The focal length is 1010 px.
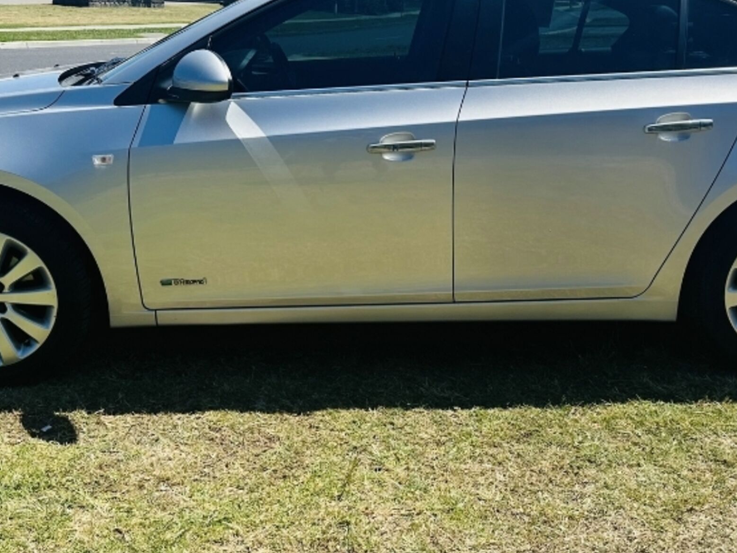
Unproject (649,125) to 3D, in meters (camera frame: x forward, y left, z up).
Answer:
(3.81, -1.08, 0.58)

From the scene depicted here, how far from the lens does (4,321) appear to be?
3.99 metres

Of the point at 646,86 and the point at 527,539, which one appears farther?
the point at 646,86

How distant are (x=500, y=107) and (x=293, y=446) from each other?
148 cm

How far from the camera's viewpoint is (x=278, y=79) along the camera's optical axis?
12.9 feet

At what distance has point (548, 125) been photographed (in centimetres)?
380

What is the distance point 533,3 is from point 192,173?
1.50 m

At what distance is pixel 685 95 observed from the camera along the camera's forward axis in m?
3.86

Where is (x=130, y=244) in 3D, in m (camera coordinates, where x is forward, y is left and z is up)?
(3.90, 0.92, 0.12)

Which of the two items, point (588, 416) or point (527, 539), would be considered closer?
point (527, 539)

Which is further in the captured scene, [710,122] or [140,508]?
[710,122]

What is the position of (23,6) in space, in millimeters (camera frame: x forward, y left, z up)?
(44168, 15148, 11857)

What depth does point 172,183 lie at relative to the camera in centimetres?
383

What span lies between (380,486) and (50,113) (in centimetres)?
192

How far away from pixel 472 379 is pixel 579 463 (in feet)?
2.56

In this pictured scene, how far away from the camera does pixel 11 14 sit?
37287mm

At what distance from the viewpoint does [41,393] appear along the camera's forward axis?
13.2 ft

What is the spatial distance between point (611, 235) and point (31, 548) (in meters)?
2.35

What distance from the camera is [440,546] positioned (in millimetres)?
2991

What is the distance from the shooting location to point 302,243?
3.88 m

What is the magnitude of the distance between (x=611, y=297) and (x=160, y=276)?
1.79m
